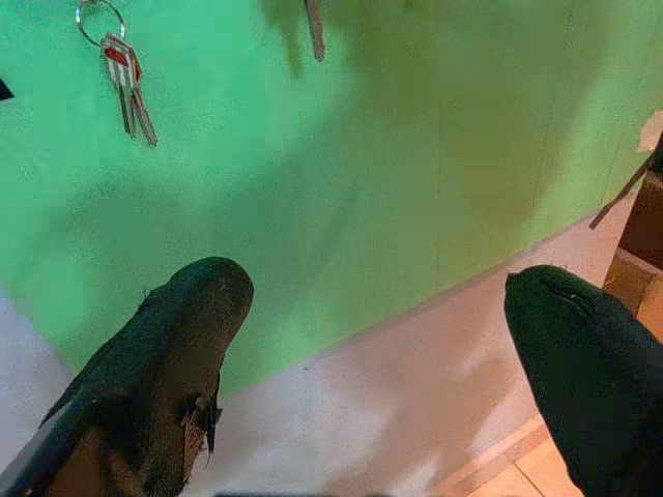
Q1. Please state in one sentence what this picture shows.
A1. The picture shows two dark gripper fingers in front of a green surface, with a bunch of keys on a ring near the upper left.

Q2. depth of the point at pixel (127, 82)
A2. about 19.2cm

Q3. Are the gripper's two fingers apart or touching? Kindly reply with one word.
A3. Apart

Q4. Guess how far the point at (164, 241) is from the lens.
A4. about 25.0cm

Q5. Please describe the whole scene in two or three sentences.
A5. Two dark, worn-looking gripper fingers extend into view from the lower corners, with a broad green surface beyond them. A metal ring holding keys is visible at the upper left, and a narrow object enters from the top edge. Pale areas border the green surface below, while brown and tan items appear along the right side.

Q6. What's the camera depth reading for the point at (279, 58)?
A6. about 22.4cm

